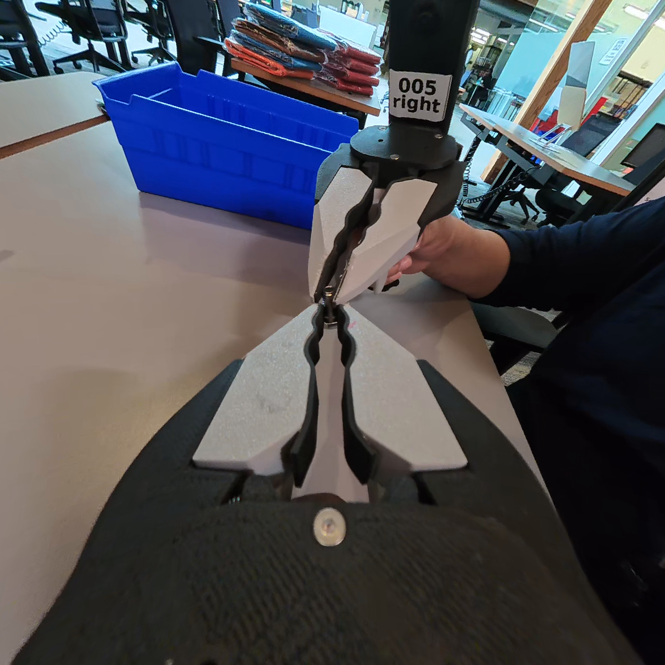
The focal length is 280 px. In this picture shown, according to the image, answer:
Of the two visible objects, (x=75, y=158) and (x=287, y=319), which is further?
(x=75, y=158)

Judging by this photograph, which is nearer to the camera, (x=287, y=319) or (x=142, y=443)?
(x=142, y=443)

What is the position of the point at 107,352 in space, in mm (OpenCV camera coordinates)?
(-162, 15, 201)

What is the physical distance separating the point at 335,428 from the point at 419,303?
198 mm

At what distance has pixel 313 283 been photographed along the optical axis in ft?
0.464

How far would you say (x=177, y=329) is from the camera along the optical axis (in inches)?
9.00

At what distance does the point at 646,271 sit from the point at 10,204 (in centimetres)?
65.1

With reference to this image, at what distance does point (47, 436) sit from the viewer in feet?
0.524

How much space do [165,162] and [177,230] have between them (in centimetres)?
8.0

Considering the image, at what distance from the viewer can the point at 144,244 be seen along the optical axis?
286 millimetres

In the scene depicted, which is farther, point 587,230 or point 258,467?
point 587,230

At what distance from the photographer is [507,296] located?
0.379m

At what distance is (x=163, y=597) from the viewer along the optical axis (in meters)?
0.042

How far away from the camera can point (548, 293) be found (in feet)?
1.180

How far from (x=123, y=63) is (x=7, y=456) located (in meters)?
4.740

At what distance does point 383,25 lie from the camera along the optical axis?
4.957 meters

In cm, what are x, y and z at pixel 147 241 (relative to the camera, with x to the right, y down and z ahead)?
(-19.2, -9.5, 29.0)

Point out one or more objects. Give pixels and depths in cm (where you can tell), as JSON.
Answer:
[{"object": "nut", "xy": [328, 319]}, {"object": "blue bin", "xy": [215, 158], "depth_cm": 31.2}, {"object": "grey table", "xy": [108, 287], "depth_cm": 23.9}]
